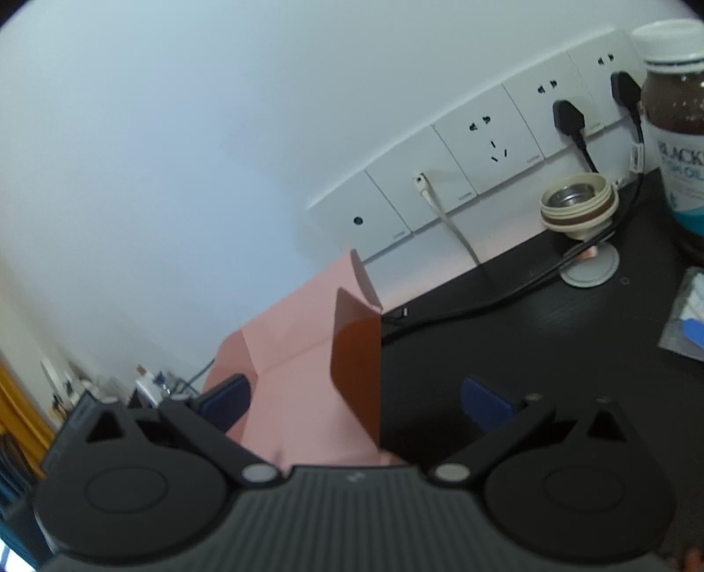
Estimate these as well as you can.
[INFO] depth at the point at <121, 170>: 0.38 metres
[INFO] range the point at <295, 143> to the point at <211, 178>: 0.13 metres
[INFO] camera proximity the point at <295, 143> vs the point at <216, 191>: the point at <295, 143>
[INFO] larger camera distance the point at <211, 178> or the point at <118, 411>: the point at <211, 178>
[INFO] the point at <427, 63> depth: 0.24 metres
[INFO] the point at <444, 67> distance from lens: 0.24 metres
